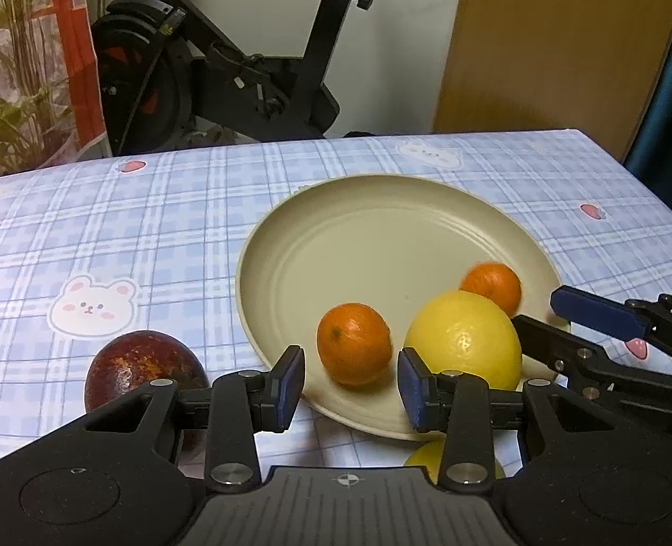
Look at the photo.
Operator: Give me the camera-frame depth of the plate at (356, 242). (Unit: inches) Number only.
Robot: 11
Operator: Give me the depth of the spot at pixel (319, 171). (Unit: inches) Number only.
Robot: 14
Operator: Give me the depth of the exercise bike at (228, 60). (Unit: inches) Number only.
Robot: 27
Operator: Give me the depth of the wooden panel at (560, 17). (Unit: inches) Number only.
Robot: 16
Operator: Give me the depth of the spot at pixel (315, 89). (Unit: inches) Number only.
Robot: 36
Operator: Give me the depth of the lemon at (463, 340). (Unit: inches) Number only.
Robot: 6
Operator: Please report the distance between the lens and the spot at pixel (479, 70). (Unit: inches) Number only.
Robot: 19
